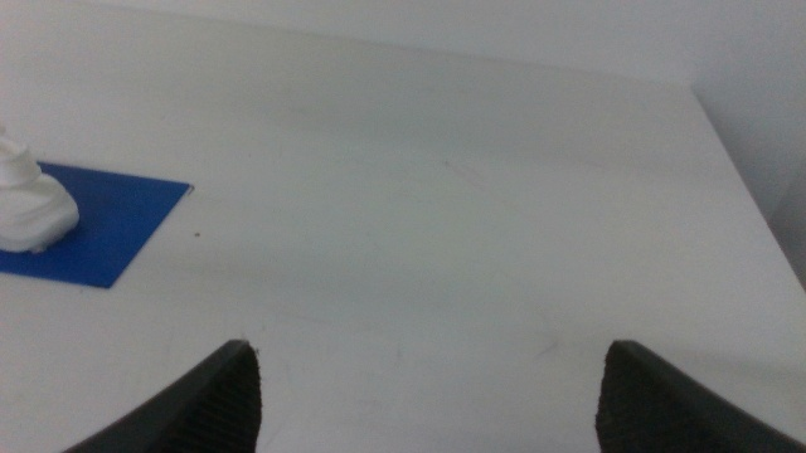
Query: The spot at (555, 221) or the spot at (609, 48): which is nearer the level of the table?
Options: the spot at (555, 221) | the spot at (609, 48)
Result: the spot at (555, 221)
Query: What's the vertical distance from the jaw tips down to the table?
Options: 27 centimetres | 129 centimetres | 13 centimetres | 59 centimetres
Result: 13 centimetres
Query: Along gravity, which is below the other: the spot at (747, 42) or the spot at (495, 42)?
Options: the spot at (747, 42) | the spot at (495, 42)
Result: the spot at (495, 42)
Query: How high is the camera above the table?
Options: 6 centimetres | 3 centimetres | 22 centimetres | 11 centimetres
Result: 22 centimetres
